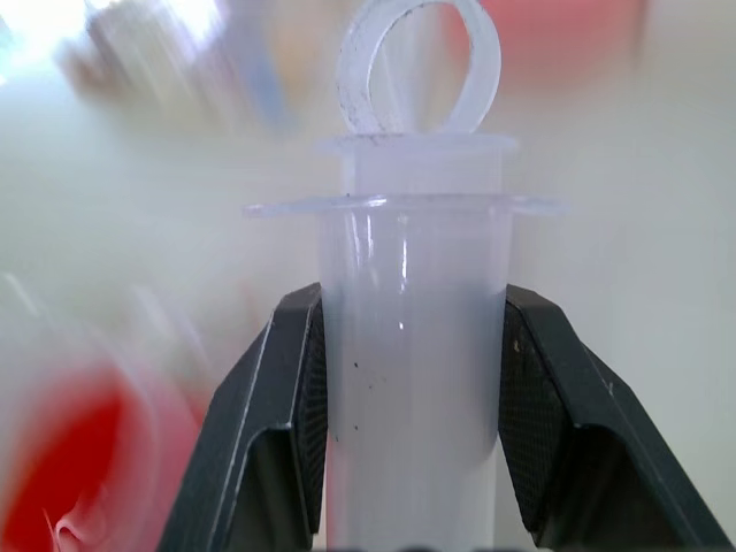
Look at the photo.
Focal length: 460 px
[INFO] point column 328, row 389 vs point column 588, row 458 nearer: point column 588, row 458
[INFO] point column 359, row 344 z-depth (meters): 0.079
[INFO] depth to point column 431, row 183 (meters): 0.075
